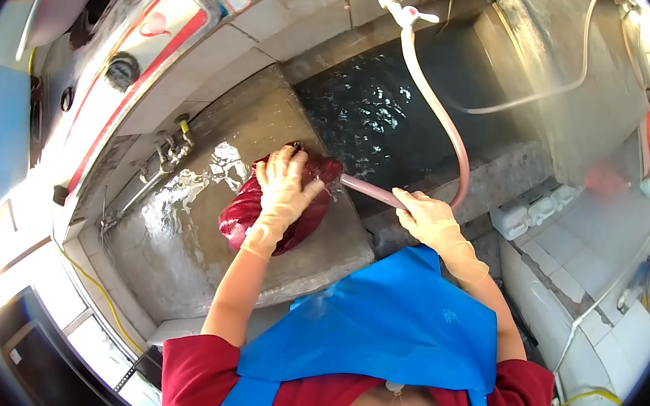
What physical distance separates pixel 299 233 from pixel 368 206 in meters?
0.206

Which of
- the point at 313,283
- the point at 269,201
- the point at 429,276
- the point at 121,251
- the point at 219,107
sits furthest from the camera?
the point at 121,251

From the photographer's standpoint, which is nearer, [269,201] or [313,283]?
[269,201]

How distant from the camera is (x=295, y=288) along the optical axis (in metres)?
0.674

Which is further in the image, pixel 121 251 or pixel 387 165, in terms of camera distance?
pixel 121 251

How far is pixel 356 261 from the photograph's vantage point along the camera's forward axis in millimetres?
625

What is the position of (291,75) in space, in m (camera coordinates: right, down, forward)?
(-0.087, -0.325, 0.555)

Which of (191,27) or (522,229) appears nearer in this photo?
(191,27)

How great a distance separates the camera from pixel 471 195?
0.592m

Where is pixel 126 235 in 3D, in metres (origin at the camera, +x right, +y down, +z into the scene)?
(-0.853, 0.162, 0.772)

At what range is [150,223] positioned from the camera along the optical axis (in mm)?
732

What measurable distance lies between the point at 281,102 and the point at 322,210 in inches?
10.96

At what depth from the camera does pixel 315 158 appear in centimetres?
55.2

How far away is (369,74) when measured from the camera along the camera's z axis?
2.152 ft

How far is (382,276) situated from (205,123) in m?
0.588

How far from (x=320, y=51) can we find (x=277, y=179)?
0.345 m

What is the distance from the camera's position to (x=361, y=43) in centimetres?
50.3

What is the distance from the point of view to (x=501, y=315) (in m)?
0.285

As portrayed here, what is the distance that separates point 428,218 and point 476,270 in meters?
0.125

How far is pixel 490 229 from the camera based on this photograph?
1259 millimetres

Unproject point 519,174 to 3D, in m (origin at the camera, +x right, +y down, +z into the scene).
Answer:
(0.580, -0.072, 0.544)

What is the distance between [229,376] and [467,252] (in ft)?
1.270

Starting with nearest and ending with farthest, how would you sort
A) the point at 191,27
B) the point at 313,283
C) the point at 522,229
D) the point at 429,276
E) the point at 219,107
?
the point at 191,27, the point at 429,276, the point at 219,107, the point at 313,283, the point at 522,229
